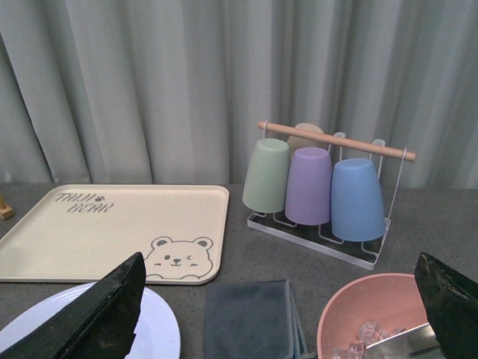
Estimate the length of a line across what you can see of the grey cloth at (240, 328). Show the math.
Physical size ≈ 12.2 cm
Edges: (204, 330), (300, 325)
Apparent size = √((300 − 204)² + (330 − 325)²) = 96 px
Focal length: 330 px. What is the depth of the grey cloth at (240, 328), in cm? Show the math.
Depth = focal length × physical size ÷ apparent size = 330 × 12.2 ÷ 96 = 41.9 cm
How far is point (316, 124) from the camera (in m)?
0.684
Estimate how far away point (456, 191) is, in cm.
71.8
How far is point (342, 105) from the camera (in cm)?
69.9
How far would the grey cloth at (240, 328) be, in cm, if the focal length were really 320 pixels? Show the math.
Depth = focal length × physical size ÷ apparent size = 320 × 12.2 ÷ 96 = 40.7 cm
